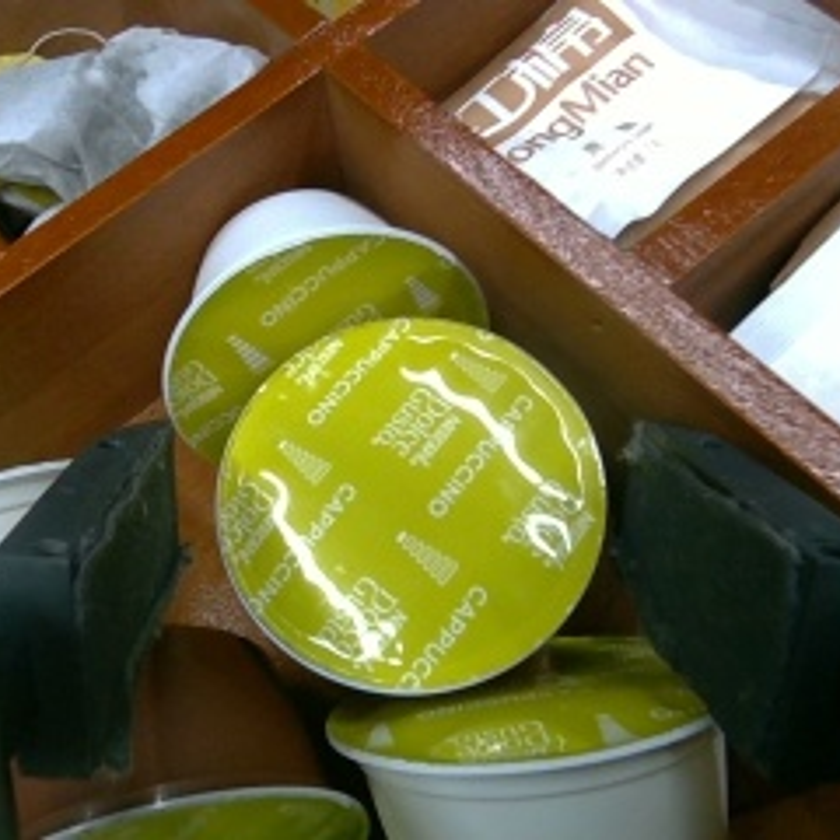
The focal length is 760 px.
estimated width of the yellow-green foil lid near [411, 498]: 1.9 inches
